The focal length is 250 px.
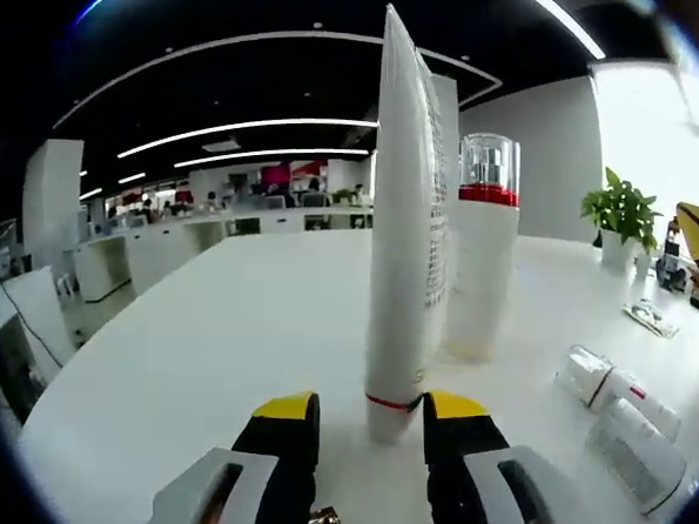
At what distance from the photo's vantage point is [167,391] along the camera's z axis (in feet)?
0.406

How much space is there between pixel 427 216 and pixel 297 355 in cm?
15.2

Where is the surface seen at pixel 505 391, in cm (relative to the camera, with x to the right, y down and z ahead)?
(10.6, 8.7, 12.8)

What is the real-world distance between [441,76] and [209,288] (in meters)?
3.499

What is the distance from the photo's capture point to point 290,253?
0.532 metres

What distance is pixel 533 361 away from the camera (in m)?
0.153

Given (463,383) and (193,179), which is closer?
(463,383)

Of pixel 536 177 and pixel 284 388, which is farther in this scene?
pixel 536 177

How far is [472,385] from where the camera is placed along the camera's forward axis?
0.458 ft

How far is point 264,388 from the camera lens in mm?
144

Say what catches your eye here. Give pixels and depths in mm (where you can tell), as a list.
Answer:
- white table [212,337]: 200 mm
- potted plant [620,219]

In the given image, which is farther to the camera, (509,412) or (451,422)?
(509,412)

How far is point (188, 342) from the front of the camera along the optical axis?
189mm

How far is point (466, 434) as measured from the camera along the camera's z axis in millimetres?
60

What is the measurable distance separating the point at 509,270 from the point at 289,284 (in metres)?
0.273

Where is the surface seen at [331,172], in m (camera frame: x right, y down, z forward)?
(-0.390, -1.920, 5.085)

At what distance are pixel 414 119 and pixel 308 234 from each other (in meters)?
0.730

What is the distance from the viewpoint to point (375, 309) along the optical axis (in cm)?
8.7
